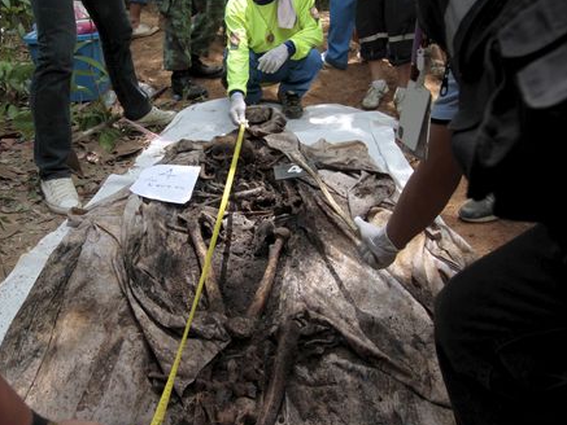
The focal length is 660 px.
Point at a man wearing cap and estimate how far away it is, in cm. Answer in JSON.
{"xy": [271, 31], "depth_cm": 301.6}
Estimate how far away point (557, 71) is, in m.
0.76
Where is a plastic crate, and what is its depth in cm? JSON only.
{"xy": [81, 66], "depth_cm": 304.3}
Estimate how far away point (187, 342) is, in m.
1.52
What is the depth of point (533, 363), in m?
1.01
